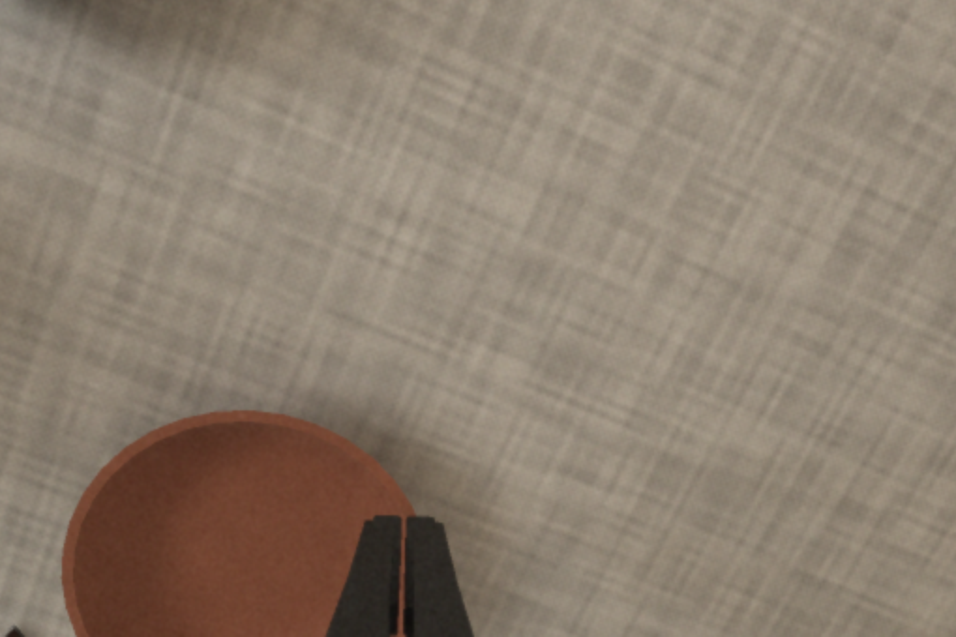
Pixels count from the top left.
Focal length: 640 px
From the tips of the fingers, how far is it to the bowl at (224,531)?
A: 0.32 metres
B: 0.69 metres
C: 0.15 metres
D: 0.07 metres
D
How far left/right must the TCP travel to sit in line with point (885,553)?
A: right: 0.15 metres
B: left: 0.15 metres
A
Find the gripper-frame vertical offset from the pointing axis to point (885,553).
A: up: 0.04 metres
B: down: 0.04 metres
B
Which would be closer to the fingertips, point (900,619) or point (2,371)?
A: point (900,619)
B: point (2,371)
B
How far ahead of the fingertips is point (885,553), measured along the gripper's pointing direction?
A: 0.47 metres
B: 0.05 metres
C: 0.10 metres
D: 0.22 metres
B
